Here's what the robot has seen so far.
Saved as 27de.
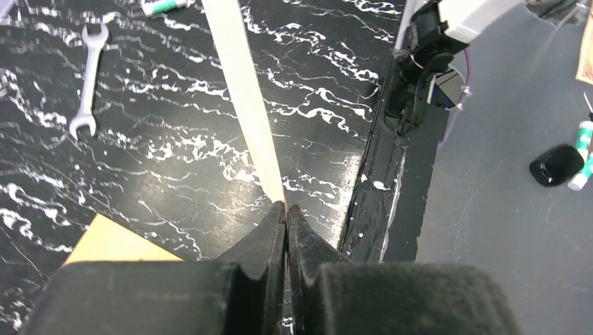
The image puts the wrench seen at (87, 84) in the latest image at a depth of 52.5cm.
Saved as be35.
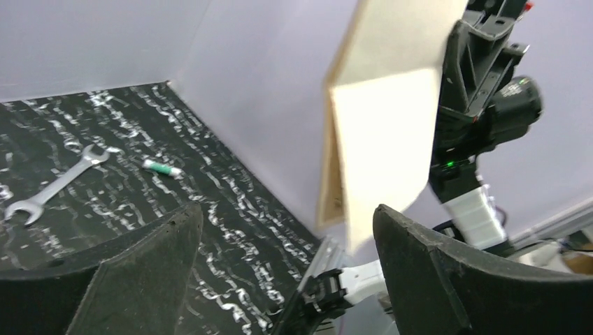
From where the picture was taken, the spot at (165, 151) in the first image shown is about 50.6cm away.
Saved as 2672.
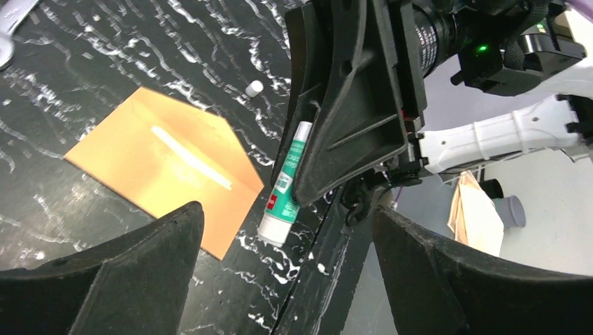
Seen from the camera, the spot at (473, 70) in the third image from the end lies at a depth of 58.5cm.
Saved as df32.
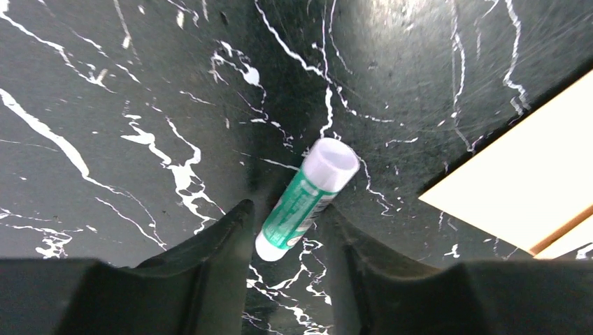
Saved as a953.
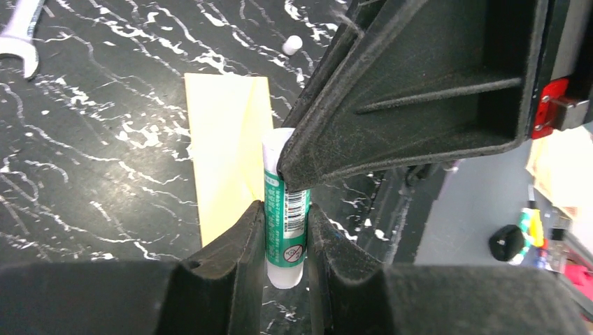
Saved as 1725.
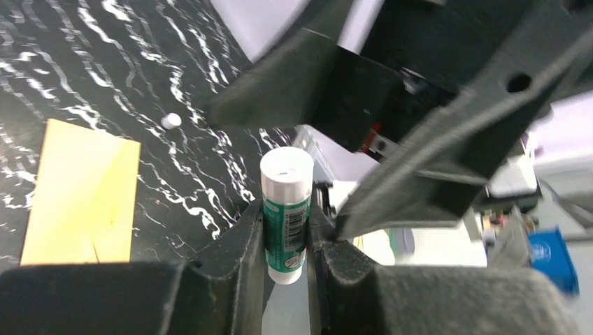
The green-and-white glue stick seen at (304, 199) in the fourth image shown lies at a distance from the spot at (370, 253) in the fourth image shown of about 5.0cm.
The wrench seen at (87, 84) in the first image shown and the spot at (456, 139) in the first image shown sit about 66.6cm from each other.
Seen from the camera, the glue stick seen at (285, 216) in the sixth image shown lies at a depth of 11.3cm.
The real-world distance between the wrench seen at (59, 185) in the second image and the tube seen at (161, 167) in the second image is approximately 20.6cm.
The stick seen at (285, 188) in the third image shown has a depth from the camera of 17.8cm.
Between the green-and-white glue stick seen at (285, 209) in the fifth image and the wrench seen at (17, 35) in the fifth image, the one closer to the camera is the green-and-white glue stick.
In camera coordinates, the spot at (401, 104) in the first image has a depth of 54.7cm.
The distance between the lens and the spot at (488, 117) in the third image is 74.6cm.
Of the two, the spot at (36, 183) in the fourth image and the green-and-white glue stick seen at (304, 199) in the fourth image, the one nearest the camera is the green-and-white glue stick seen at (304, 199) in the fourth image.
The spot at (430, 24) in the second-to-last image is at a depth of 9.1cm.
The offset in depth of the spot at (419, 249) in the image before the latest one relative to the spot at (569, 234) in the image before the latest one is -20.2cm.
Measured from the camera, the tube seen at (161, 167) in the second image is 71.2cm away.
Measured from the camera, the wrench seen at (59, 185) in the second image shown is 54.8cm away.
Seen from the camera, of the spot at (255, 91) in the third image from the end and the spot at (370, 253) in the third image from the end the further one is the spot at (255, 91) in the third image from the end.
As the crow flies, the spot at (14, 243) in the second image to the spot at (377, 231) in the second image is 56.7cm.
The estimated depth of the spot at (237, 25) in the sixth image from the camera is 68.8cm.
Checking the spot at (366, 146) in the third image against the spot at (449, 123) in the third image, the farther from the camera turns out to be the spot at (449, 123) in the third image.
